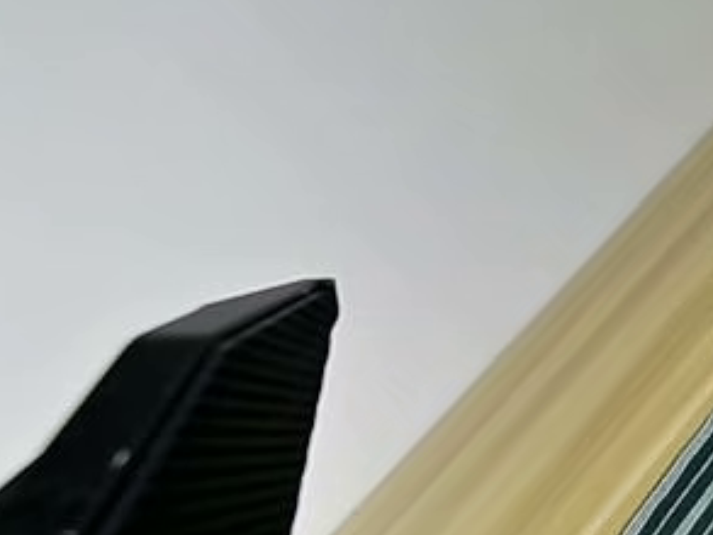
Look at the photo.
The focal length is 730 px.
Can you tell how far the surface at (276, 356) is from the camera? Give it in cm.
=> 8.4 centimeters.
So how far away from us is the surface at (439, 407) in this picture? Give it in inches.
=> 27.8 inches.
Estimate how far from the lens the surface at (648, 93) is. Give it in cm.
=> 71.9 centimeters.
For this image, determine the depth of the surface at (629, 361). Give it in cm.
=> 49.4 centimeters.
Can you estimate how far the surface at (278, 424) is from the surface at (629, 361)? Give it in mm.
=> 455 millimeters.
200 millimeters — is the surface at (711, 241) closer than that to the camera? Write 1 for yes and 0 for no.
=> 0
